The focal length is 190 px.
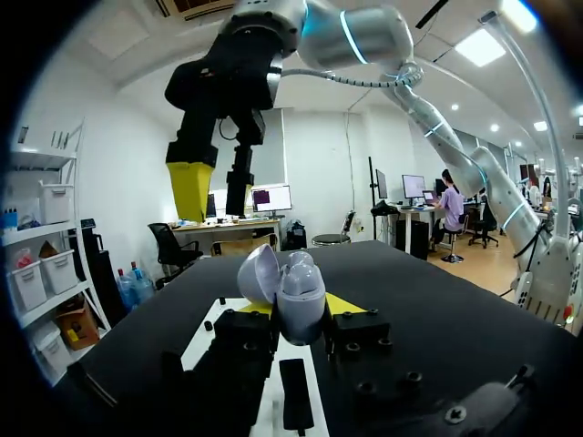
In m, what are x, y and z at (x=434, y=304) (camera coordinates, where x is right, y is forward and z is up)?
(0.214, 0.232, -0.132)

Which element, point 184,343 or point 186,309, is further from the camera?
point 186,309

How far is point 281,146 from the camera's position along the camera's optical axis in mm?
2766

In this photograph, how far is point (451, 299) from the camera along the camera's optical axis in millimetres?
226

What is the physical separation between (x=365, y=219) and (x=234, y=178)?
3.028 meters

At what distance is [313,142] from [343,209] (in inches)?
45.59

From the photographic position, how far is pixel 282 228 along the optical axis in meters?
2.858

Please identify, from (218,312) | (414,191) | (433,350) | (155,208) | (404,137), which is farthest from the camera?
(404,137)

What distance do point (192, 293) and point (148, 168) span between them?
2.606 metres

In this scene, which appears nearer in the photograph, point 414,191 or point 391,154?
point 414,191

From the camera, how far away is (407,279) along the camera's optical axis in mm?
341

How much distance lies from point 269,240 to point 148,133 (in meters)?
2.398

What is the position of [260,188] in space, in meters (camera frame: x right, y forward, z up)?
(-0.557, 2.576, 0.458)

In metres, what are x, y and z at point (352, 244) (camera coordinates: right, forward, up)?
(0.189, 0.686, -0.082)

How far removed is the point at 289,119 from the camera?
9.012 ft

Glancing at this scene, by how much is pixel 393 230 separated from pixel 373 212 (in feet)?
2.374

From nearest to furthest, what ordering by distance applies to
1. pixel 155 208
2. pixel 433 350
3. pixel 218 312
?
pixel 433 350
pixel 218 312
pixel 155 208

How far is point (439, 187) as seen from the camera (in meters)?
2.722

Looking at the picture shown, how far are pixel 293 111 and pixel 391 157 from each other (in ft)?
5.743

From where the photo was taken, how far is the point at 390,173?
2.771 m

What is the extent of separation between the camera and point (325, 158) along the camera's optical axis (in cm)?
285.2

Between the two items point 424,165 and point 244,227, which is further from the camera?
point 424,165

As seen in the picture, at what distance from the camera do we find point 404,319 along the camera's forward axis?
220mm
